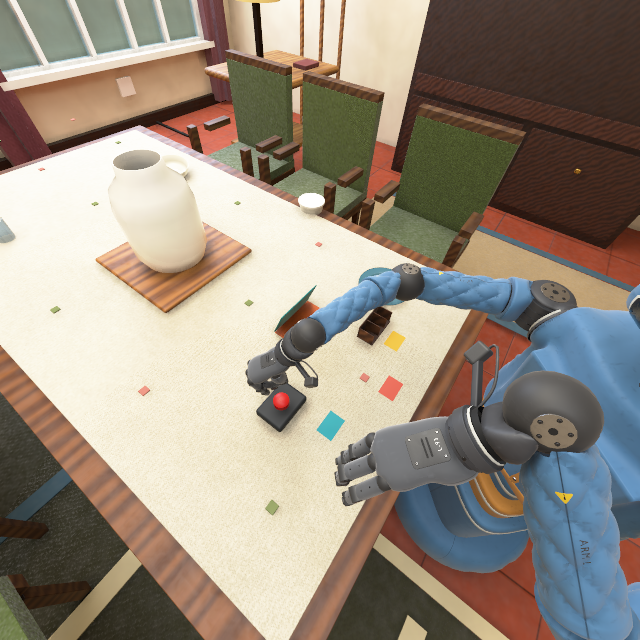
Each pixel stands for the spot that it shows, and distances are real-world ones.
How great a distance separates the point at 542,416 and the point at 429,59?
3300 millimetres

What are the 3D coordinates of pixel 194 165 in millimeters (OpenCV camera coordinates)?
(-680, -838, 1669)

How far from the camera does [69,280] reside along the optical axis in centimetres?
111.7

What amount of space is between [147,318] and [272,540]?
0.77 meters

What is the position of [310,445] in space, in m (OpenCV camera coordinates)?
(-0.025, 0.329, 0.807)

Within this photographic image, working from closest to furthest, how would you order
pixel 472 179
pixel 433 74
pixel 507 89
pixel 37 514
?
1. pixel 37 514
2. pixel 472 179
3. pixel 507 89
4. pixel 433 74

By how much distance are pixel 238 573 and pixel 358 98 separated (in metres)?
2.10

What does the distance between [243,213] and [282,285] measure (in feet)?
1.63

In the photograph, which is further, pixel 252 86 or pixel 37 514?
pixel 252 86

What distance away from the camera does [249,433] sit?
0.82 metres

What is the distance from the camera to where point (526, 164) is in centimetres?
259.7

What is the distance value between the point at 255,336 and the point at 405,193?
1433mm

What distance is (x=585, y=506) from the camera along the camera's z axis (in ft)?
0.83

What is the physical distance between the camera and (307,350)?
0.62 metres

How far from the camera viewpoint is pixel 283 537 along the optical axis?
684 millimetres

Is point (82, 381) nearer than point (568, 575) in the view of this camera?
No

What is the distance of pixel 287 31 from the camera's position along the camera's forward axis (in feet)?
11.80

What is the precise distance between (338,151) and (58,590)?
7.949 feet

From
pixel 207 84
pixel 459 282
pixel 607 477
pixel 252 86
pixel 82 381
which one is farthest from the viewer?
pixel 207 84

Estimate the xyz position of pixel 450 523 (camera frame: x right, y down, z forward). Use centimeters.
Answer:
(48.4, 75.5, 114.3)

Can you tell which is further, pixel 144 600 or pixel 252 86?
pixel 252 86

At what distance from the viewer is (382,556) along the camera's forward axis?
4.158ft

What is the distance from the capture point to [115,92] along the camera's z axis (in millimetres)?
3327
